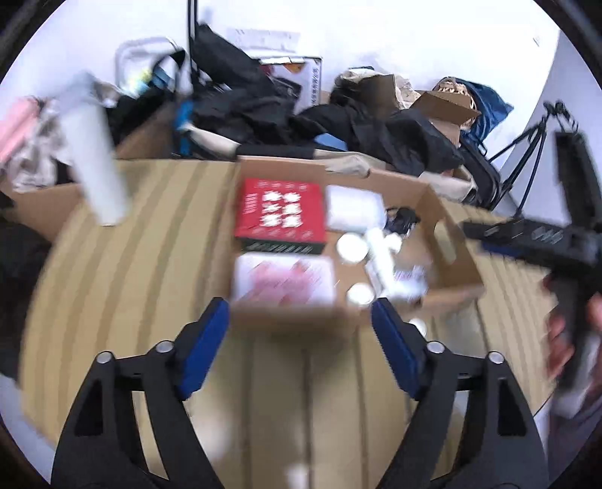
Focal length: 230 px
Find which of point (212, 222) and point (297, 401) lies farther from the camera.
point (212, 222)
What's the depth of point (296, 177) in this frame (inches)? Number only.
12.5
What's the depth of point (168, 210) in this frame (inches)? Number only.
12.0
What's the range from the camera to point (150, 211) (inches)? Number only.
11.7
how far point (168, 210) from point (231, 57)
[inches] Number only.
18.3
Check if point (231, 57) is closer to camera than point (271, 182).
No
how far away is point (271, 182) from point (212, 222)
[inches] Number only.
3.8
